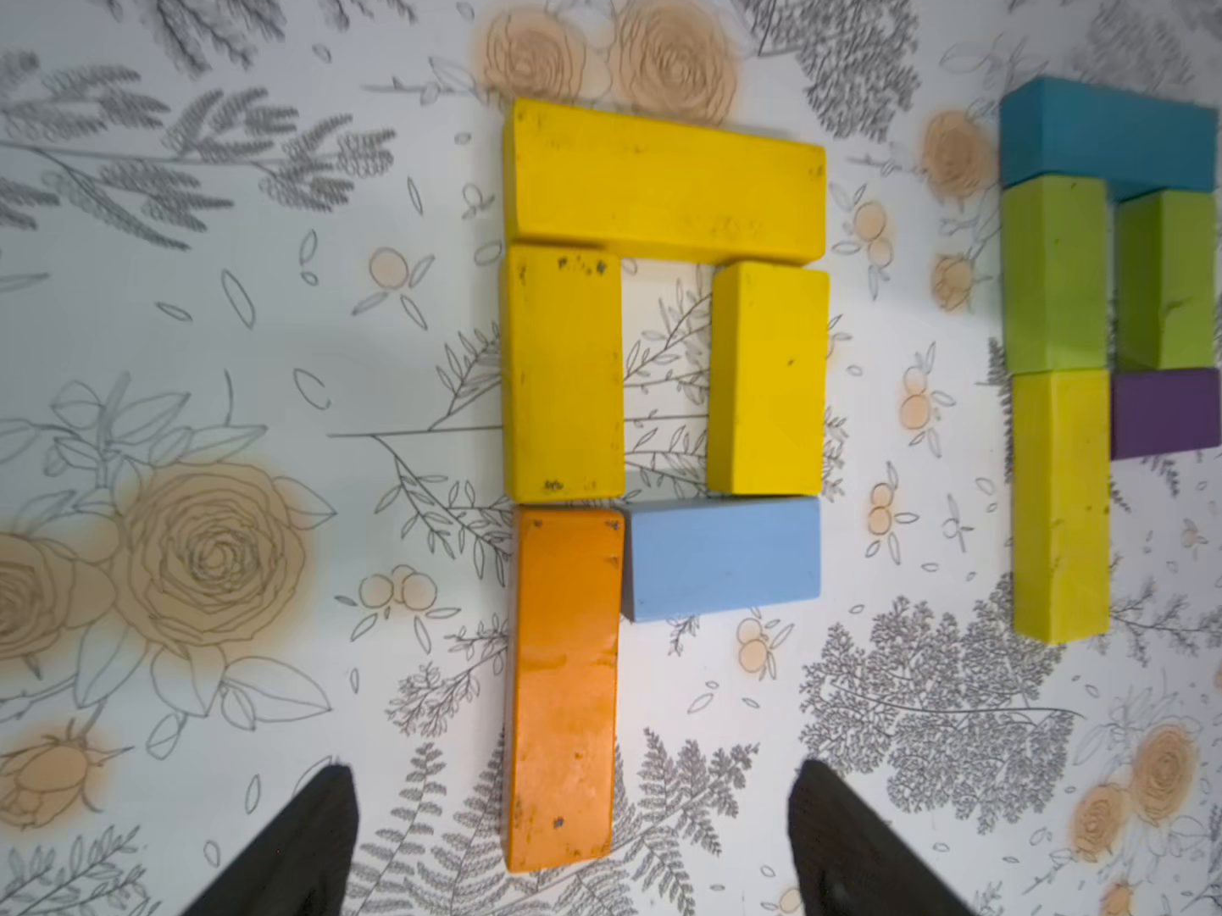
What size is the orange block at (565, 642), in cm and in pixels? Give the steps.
Physical span ≈ 8.8 cm
Endpoints: (556, 865), (571, 509)
Apparent span = √((571 - 556)² + (865 - 509)²) = 356 px
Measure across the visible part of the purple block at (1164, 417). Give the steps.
Physical span ≈ 2.8 cm
Endpoints: (1162, 370), (1167, 452)
Apparent span = √((1167 - 1162)² + (452 - 370)²) = 82 px
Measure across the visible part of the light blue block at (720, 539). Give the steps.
Physical span ≈ 2.9 cm
Endpoints: (718, 501), (724, 609)
Apparent span = √((724 - 718)² + (609 - 501)²) = 108 px
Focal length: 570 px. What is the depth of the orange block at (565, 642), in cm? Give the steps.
Distance from the camera = focal length × physical span / apparent span = 570 × 8.8 / 356 = 14.1 cm
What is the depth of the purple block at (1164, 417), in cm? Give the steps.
Distance from the camera = focal length × physical span / apparent span = 570 × 2.8 / 82 = 19.5 cm
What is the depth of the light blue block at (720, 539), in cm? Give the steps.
Distance from the camera = focal length × physical span / apparent span = 570 × 2.9 / 108 = 15.3 cm
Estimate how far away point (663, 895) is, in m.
0.175
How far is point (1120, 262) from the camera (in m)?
0.216
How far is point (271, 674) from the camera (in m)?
0.140
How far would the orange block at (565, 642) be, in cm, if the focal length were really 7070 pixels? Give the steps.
Distance from the camera = focal length × physical span / apparent span = 7070 × 8.8 / 356 = 174.8 cm
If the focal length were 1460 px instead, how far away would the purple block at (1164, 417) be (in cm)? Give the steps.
Distance from the camera = focal length × physical span / apparent span = 1460 × 2.8 / 82 = 49.9 cm
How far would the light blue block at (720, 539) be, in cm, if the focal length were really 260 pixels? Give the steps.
Distance from the camera = focal length × physical span / apparent span = 260 × 2.9 / 108 = 7.0 cm
